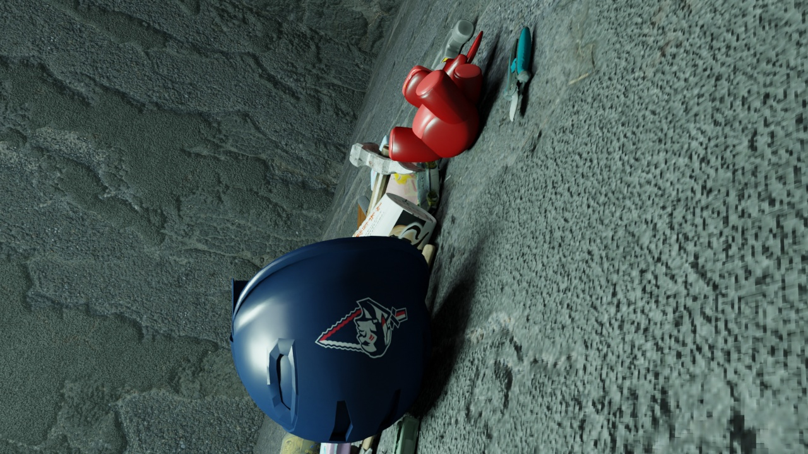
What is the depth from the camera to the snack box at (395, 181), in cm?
99.7
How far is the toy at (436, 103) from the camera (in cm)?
84.1
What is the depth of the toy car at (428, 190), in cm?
90.9
